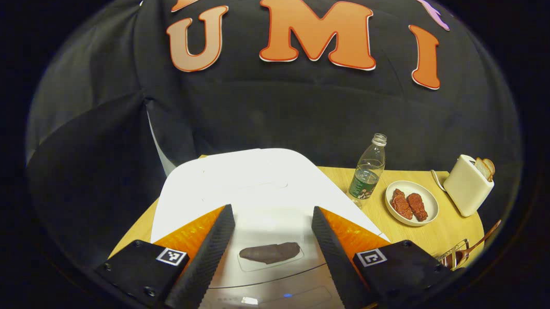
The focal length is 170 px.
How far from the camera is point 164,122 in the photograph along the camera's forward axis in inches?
27.84

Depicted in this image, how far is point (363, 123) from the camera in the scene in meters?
0.48

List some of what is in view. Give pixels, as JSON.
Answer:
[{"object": "closed white rice cooker", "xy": [251, 189]}]

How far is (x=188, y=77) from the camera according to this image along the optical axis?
528 mm

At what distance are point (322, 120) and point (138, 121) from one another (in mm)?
817

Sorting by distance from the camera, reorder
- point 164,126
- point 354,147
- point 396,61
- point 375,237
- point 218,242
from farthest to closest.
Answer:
1. point 164,126
2. point 354,147
3. point 396,61
4. point 218,242
5. point 375,237

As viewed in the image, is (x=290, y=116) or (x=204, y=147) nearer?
(x=290, y=116)

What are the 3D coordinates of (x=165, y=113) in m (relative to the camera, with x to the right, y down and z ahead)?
(-0.559, -0.238, 0.689)

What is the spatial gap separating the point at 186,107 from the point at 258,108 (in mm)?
381

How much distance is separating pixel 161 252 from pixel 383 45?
2.089 ft

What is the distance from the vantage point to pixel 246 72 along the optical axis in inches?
18.25

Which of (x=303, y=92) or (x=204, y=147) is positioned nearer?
(x=303, y=92)

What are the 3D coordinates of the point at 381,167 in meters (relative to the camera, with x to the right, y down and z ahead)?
(0.224, 0.034, 0.295)

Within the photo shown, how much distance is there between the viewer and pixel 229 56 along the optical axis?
439 millimetres

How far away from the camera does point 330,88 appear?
43.9 centimetres

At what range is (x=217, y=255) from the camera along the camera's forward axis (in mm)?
95

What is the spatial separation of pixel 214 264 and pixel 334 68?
53.2cm

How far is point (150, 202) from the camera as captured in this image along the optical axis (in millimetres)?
697
